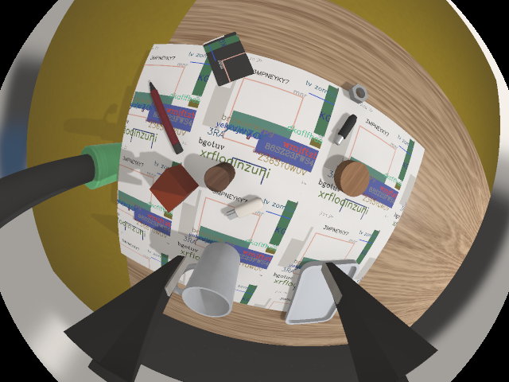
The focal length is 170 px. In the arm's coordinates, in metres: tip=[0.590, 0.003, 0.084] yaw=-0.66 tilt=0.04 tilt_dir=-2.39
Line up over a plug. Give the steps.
Plug: at (246, 208)
Spot straight below the gripper: (257, 210)
Offset right in the image ≈ -0.016 m
Offset up in the image ≈ 0.001 m
Image right, in the arm's axes = (cos(yaw), sin(yaw)) = (cos(-0.66), sin(-0.66)) = (0.790, -0.613)
Image up, in the arm's axes = (-sin(yaw), cos(yaw)) = (0.613, 0.790)
Move = offset right × image right + offset up × image up = -0.016 × (0.790, -0.613) + 0.001 × (0.613, 0.790) = (-0.012, 0.011) m
Goal = tip + move = (0.590, 0.003) + (-0.012, 0.011) = (0.578, 0.014) m
Length of the move = √((-0.012)² + 0.011²) = 0.016 m
Lined up before the move (within 0.02 m)? 0.016 < 0.02, so yes
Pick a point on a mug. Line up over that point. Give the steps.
Mug: at (214, 278)
Spot straight below the gripper: (257, 210)
Offset right in the image ≈ -0.049 m
Offset up in the image ≈ -0.069 m
Image right, in the arm's axes = (cos(yaw), sin(yaw)) = (cos(-0.66), sin(-0.66)) = (0.790, -0.613)
Image up, in the arm's axes = (-sin(yaw), cos(yaw)) = (0.613, 0.790)
Move = offset right × image right + offset up × image up = -0.049 × (0.790, -0.613) + (-0.069) × (0.613, 0.790) = (-0.081, -0.024) m
Goal = tip + move = (0.590, 0.003) + (-0.081, -0.024) = (0.509, -0.021) m
Length of the move = √((-0.081)² + (-0.024)²) = 0.084 m
Lined up before the move (within 0.02 m)? 0.084 ≥ 0.02, so no
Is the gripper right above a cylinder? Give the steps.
Cylinder: at (219, 177)
Spot straight below the gripper: (257, 210)
Offset right in the image ≈ -0.044 m
Offset up in the image ≈ 0.052 m
Image right, in the arm's axes = (cos(yaw), sin(yaw)) = (cos(-0.66), sin(-0.66)) = (0.790, -0.613)
Image up, in the arm's axes = (-sin(yaw), cos(yaw)) = (0.613, 0.790)
Move = offset right × image right + offset up × image up = -0.044 × (0.790, -0.613) + 0.052 × (0.613, 0.790) = (-0.003, 0.068) m
Goal = tip + move = (0.590, 0.003) + (-0.003, 0.068) = (0.587, 0.071) m
Length of the move = √((-0.003)² + 0.068²) = 0.068 m
Lined up (within 0.02 m)? 0.068 ≥ 0.02, so no
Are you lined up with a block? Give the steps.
Block: at (173, 187)
Spot straight below the gripper: (257, 210)
Offset right in the image ≈ -0.107 m
Offset up in the image ≈ 0.036 m
Image right, in the arm's axes = (cos(yaw), sin(yaw)) = (cos(-0.66), sin(-0.66)) = (0.790, -0.613)
Image up, in the arm's axes = (-sin(yaw), cos(yaw)) = (0.613, 0.790)
Move = offset right × image right + offset up × image up = -0.107 × (0.790, -0.613) + 0.036 × (0.613, 0.790) = (-0.062, 0.094) m
Goal = tip + move = (0.590, 0.003) + (-0.062, 0.094) = (0.528, 0.097) m
Length of the move = √((-0.062)² + 0.094²) = 0.113 m
Lined up (within 0.02 m)? 0.113 ≥ 0.02, so no
